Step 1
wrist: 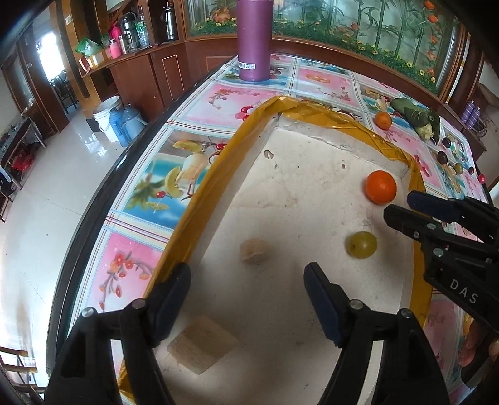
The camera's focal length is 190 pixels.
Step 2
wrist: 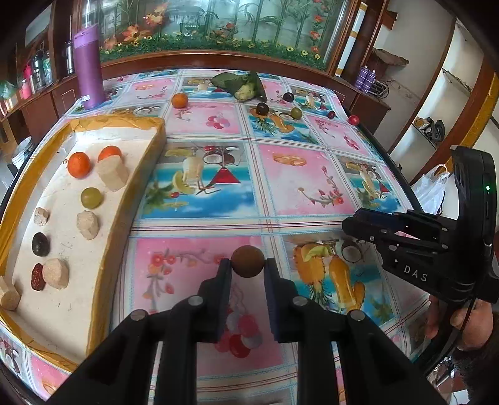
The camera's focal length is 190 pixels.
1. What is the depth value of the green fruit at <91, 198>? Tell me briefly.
Maybe 15.5 cm.
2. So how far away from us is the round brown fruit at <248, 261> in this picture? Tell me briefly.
11.4 cm.
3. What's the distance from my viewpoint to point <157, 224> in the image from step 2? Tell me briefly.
Point <157, 224> in the image from step 2 sits about 17.5 cm away.
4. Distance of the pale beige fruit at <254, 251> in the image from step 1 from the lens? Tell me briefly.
About 12.8 cm from the camera.
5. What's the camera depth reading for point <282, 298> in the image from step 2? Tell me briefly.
Roughly 7.8 cm.
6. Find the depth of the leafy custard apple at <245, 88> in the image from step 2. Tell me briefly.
Around 33.7 cm.
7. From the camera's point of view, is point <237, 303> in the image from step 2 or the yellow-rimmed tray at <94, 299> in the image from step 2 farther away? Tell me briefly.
The farther one is point <237, 303> in the image from step 2.
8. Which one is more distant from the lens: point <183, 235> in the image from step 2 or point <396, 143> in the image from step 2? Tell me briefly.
Farther: point <396, 143> in the image from step 2
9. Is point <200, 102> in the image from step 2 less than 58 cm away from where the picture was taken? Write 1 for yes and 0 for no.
1
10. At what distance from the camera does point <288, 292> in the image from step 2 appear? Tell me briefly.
Point <288, 292> in the image from step 2 sits about 8.2 cm away.
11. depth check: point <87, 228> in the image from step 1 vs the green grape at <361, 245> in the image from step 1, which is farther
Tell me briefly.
I'd go with point <87, 228> in the image from step 1.
